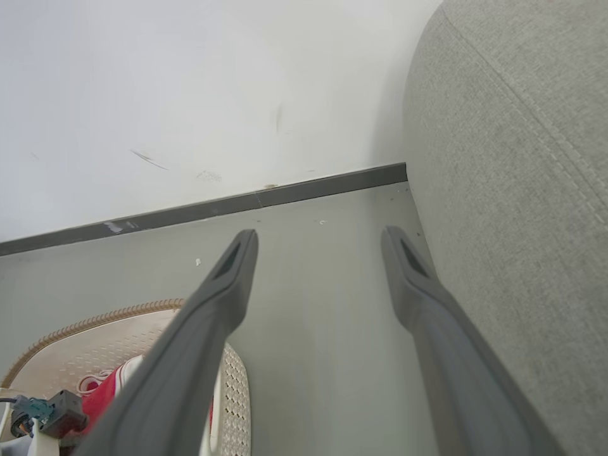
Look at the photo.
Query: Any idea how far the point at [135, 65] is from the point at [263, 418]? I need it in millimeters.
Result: Straight line: 500 millimetres.
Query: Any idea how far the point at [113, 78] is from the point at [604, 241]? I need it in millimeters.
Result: Straight line: 539 millimetres.
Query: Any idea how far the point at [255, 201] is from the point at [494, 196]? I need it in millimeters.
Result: Straight line: 492 millimetres.
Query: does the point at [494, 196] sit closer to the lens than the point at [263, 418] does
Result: Yes
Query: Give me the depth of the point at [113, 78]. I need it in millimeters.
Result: Close to 428 millimetres.
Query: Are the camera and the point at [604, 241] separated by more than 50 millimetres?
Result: Yes
